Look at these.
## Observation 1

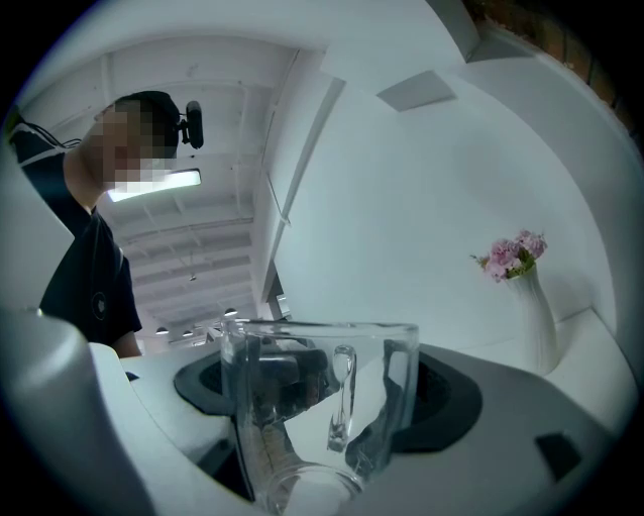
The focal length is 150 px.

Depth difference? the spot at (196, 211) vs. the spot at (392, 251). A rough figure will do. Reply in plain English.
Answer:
It's 1.7 m farther away.
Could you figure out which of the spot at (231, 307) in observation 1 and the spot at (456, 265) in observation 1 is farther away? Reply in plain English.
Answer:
The spot at (231, 307) in observation 1, by depth.
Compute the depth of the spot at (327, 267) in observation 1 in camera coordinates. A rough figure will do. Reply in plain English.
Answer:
Depth: 1.1 m.
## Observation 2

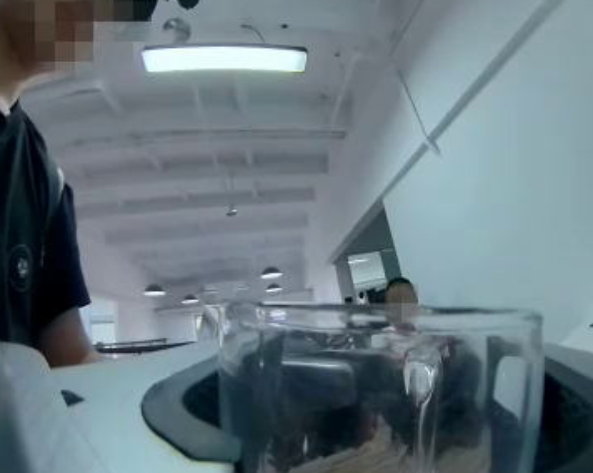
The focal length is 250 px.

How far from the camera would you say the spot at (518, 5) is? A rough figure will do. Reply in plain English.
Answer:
I'd estimate 0.6 m.
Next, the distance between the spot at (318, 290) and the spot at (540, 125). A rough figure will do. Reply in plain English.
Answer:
Approximately 5.4 m.
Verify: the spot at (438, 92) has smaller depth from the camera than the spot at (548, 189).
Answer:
nope
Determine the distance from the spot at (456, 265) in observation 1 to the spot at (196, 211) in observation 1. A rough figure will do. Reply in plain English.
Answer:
Around 3.4 m.
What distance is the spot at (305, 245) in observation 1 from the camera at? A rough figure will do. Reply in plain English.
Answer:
Around 1.3 m.
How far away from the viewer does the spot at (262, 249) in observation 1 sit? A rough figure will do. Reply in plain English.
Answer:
Estimated at 2.6 m.
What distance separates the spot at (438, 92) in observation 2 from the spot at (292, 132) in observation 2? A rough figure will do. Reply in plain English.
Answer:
Just about 2.1 m.
